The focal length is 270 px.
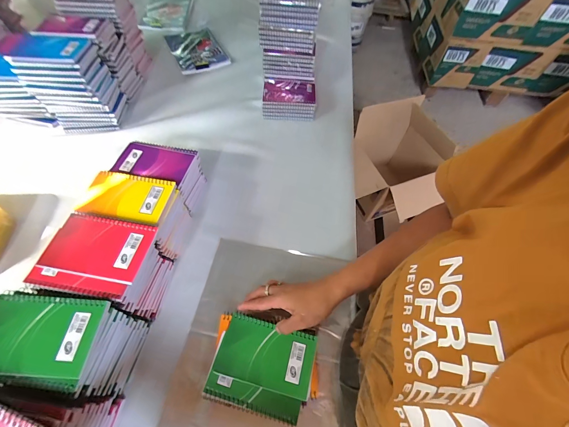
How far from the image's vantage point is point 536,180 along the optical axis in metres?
0.215

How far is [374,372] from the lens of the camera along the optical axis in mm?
262

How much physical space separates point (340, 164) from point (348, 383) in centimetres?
43.6

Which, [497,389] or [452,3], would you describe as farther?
[452,3]

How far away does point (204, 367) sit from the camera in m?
0.412

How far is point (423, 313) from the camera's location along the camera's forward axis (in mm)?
227

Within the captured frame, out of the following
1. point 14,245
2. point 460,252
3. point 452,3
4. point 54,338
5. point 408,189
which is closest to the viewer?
point 460,252

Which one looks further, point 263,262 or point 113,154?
point 113,154

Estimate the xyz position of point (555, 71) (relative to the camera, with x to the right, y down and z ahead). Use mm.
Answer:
(1712, -894, 1696)

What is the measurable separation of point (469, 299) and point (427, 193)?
2.997ft

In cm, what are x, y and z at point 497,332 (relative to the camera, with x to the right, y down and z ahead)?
(14.0, 7.8, 17.6)

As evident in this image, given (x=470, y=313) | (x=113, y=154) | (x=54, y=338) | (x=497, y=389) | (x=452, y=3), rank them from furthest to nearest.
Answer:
1. (x=452, y=3)
2. (x=113, y=154)
3. (x=54, y=338)
4. (x=470, y=313)
5. (x=497, y=389)

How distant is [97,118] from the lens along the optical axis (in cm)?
62.2

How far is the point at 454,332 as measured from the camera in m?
0.200

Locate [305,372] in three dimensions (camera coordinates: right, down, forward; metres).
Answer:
(0.030, 0.221, 0.375)

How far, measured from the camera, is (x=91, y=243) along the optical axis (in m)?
0.363

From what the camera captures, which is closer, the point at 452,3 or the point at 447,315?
the point at 447,315

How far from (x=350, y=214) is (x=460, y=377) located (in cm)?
38.9

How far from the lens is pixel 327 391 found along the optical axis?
0.402 m

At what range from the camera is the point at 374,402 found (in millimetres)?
244

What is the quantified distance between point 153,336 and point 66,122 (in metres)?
0.550

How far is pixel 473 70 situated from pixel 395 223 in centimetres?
131.0

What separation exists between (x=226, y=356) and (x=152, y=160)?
0.354 meters
